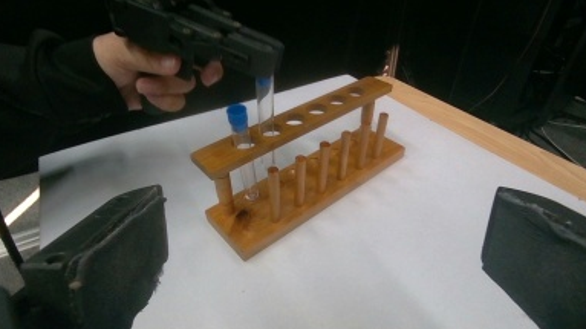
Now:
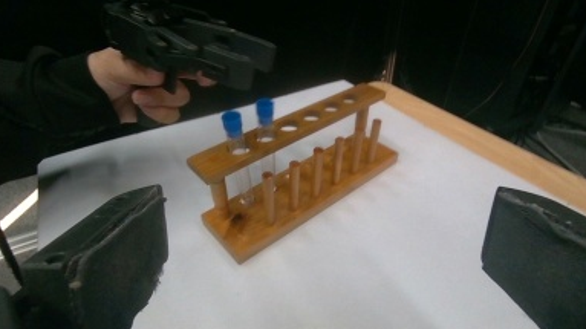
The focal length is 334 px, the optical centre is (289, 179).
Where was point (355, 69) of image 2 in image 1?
[358, 64]
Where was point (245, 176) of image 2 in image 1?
[250, 171]
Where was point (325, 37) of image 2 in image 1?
[327, 31]
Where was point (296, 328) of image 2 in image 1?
[303, 326]
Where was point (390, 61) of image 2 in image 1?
[393, 56]
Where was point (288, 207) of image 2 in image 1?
[294, 203]
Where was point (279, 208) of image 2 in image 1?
[284, 204]
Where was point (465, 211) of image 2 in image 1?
[474, 207]
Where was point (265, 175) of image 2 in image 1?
[270, 170]
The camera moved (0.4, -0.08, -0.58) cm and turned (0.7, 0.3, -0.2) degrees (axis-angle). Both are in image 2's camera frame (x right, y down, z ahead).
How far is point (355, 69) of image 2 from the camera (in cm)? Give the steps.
Match in image 1: (358, 64)
Lens distortion: small
Without the rotation = (358, 64) rotated by (-0.7, -0.3, 0.2) degrees = (356, 69)
Shift in x = 356 − 355 = 1 px, too small to triangulate
Depth by eye ≈ 154.9 cm
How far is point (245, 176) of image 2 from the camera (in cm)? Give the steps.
Match in image 1: (250, 171)
Lens distortion: small
Without the rotation = (250, 171) rotated by (-0.7, -0.3, 0.2) degrees = (248, 175)
Shift in x = 248 − 245 = 3 px, too small to triangulate
Depth by eye ≈ 31.6 cm
